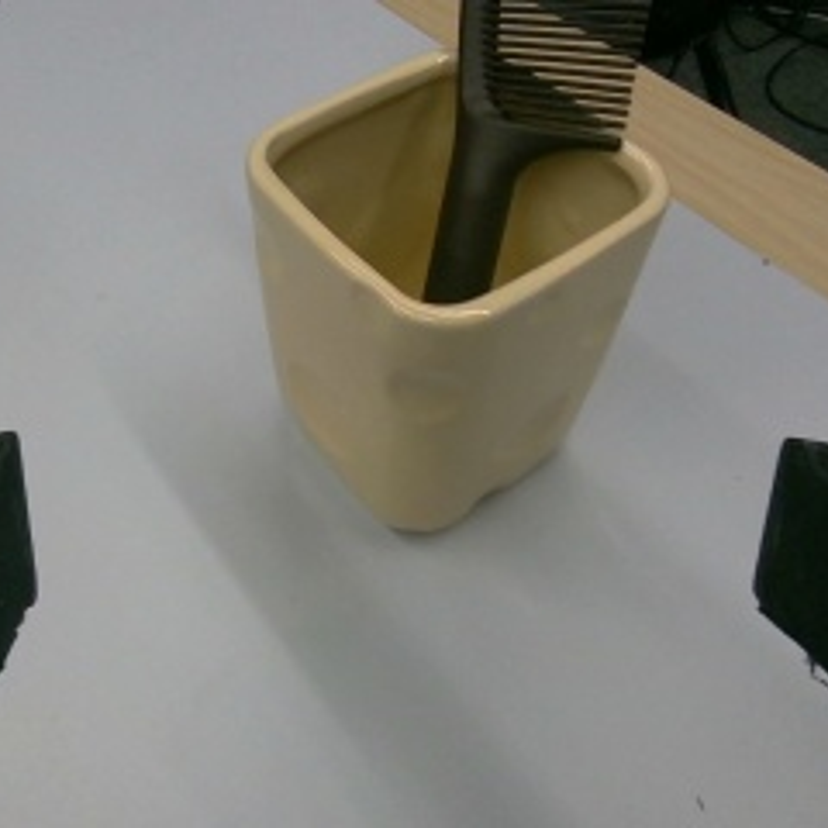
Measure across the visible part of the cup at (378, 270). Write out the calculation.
Physical size ≈ 10.4 cm
Endpoints: (251, 210), (593, 374)
Apparent size = sqrt((593 - 251)^2 + (374 - 210)^2) = 379 px
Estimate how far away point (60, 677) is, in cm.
22.2
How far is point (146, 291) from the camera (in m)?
0.308
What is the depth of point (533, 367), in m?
0.181
